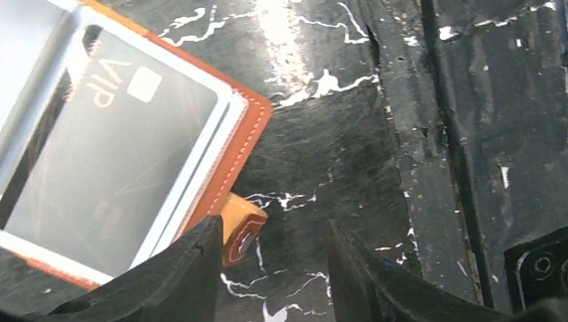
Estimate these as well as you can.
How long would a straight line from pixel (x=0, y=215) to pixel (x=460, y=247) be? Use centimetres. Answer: 20.7
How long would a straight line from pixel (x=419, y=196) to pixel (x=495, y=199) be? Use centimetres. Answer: 4.1
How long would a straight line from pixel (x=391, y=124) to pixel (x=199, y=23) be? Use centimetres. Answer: 9.5
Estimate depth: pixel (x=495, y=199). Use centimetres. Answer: 21.6
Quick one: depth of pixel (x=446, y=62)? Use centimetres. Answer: 20.2
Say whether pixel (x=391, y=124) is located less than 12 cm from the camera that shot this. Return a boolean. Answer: False
